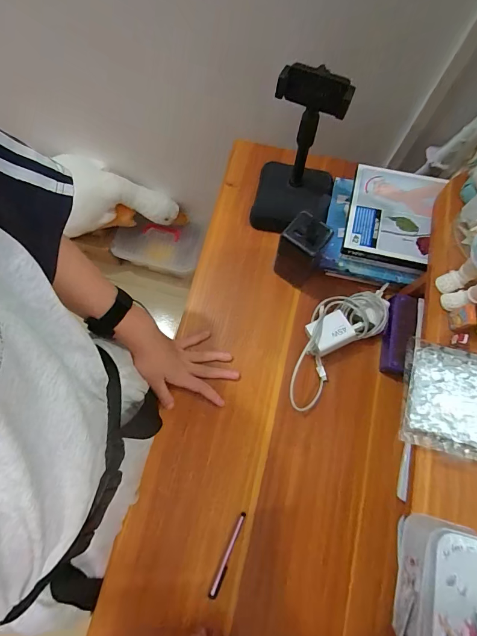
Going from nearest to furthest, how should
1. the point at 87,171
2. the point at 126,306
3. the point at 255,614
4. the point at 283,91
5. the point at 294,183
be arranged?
1. the point at 283,91
2. the point at 126,306
3. the point at 255,614
4. the point at 294,183
5. the point at 87,171

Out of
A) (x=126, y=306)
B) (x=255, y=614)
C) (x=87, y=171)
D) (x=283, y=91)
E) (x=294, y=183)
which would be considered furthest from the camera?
(x=87, y=171)

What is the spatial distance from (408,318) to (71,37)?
0.60 meters

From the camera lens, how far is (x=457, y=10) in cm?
41.3

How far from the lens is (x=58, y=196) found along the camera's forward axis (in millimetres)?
309

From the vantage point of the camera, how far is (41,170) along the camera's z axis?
0.29m

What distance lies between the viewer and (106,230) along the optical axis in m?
1.17

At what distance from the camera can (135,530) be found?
47.7 centimetres

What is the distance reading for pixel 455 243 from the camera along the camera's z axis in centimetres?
45.1

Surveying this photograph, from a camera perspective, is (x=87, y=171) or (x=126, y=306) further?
(x=87, y=171)

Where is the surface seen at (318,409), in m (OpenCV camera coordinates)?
(0.116, 0.131, 0.520)

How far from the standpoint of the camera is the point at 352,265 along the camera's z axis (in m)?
0.53

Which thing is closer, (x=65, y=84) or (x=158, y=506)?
(x=158, y=506)

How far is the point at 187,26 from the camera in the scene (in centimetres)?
32.3

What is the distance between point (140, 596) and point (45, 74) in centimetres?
79.5

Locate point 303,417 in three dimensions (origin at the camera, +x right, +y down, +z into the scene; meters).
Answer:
(0.094, 0.141, 0.514)

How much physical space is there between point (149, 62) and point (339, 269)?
37.7 cm

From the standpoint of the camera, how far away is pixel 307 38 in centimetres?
32.5

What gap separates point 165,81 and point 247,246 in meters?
0.26

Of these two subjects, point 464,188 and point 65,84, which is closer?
point 464,188

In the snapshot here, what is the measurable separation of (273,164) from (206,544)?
1.859ft

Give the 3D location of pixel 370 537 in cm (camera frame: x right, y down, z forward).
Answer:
(17.2, 28.6, 47.9)
